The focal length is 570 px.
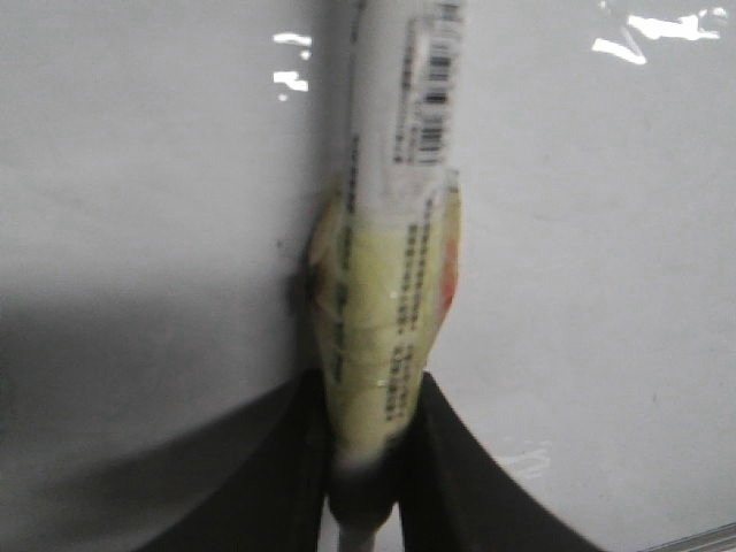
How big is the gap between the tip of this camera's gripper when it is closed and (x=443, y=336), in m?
0.023

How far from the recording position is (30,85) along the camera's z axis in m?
0.086

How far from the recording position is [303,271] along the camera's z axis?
10.4cm

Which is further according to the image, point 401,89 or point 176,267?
point 176,267

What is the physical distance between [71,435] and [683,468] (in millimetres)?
151

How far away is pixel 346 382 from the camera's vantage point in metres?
0.088

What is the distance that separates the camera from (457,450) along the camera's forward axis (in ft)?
0.276

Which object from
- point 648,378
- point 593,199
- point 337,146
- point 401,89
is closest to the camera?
point 401,89

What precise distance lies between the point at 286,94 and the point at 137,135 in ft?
0.082

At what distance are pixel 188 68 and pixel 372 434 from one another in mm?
65

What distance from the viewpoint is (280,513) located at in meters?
0.067

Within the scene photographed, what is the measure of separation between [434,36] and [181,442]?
0.088 meters

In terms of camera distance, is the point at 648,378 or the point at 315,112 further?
the point at 648,378

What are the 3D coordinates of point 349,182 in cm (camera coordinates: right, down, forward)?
(-0.3, -1.0, 8.1)

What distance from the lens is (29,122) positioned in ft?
0.289

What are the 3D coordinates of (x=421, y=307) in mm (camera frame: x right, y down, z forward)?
(8, 8, 85)

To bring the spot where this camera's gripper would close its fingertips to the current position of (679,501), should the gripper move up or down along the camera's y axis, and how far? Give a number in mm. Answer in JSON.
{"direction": "down", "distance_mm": 37}

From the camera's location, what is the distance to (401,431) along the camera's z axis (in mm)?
94

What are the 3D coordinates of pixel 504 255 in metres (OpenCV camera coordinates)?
(0.028, 0.001, 0.116)

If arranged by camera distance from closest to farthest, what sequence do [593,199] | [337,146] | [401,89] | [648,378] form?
[401,89], [337,146], [593,199], [648,378]

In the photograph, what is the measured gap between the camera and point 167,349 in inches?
4.12

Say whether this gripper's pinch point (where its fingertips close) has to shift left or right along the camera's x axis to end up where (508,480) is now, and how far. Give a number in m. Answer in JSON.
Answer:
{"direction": "right", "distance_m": 0.019}

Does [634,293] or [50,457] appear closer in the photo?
[50,457]

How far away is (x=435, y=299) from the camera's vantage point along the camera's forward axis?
90mm

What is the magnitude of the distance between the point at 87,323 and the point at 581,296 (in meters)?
0.099

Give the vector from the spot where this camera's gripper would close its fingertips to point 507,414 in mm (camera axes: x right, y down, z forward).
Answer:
(33, 5, 16)

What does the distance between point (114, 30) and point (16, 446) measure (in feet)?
0.253
